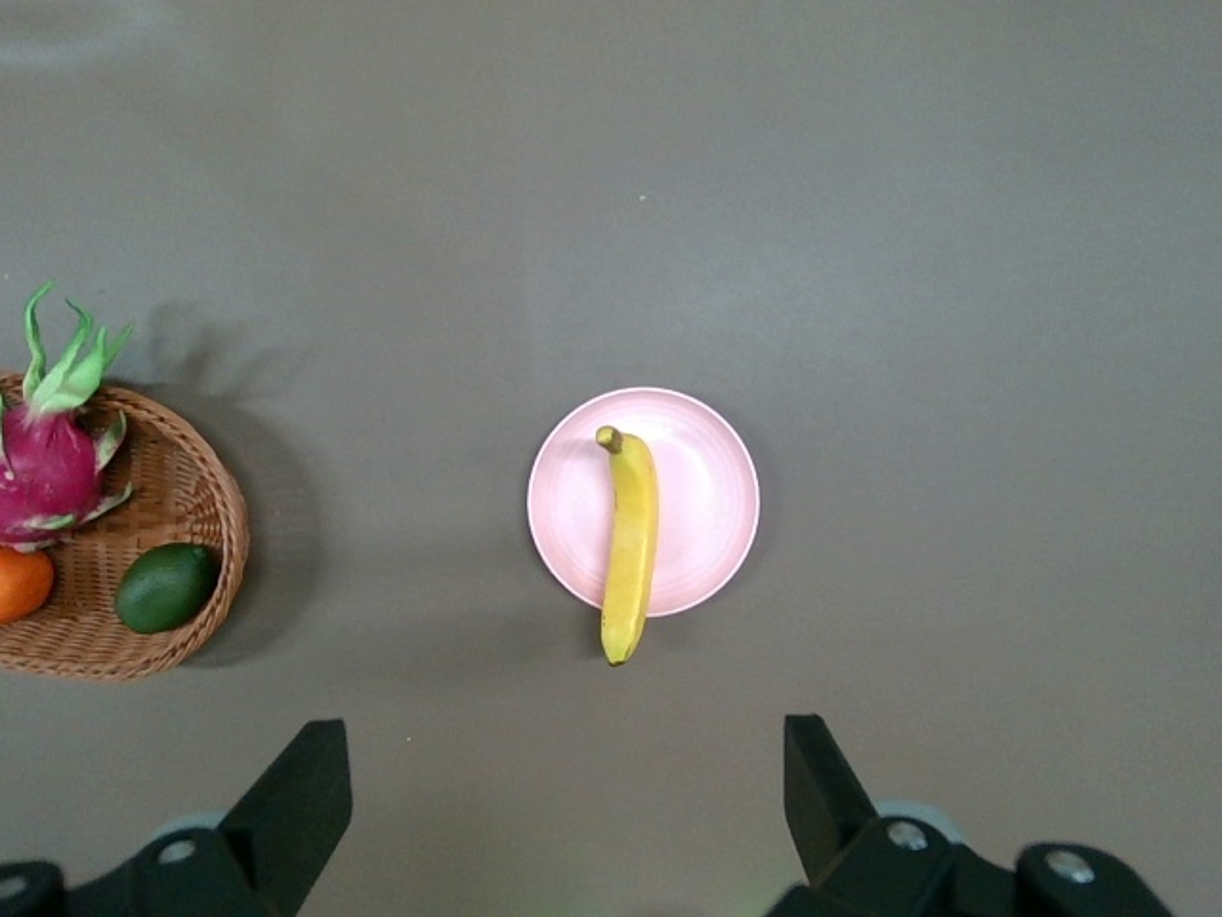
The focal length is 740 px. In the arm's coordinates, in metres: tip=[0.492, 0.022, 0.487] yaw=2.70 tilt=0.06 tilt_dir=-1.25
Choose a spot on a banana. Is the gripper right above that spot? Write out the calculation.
Banana: pixel (634, 476)
Spot straight below the gripper: (620, 497)
Error right in the picture: about 0.012 m
Error up in the picture: about 0.017 m
Picture right, in the arm's axes = (cos(yaw), sin(yaw)) = (cos(2.70), sin(2.70)) = (-0.904, 0.427)
Picture up, in the arm's axes = (-sin(yaw), cos(yaw)) = (-0.427, -0.904)
Move = error right * picture right + error up * picture up = 0.012 * (-0.904, 0.427) + 0.017 * (-0.427, -0.904) = (-0.018, -0.010) m
Goal = tip + move = (0.492, 0.022) + (-0.018, -0.010) = (0.474, 0.012) m
Distance to move = sqrt((-0.018)^2 + (-0.010)^2) = 0.021 m
Lined up (within 0.02 m)? 0.021 >= 0.02, so no
